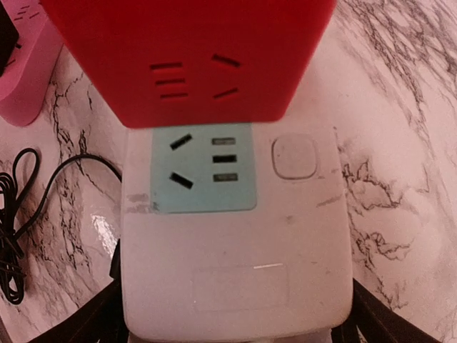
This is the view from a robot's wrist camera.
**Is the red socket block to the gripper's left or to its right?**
Left

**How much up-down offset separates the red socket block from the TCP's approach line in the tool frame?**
8.7 cm up

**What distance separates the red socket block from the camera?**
5.2 cm

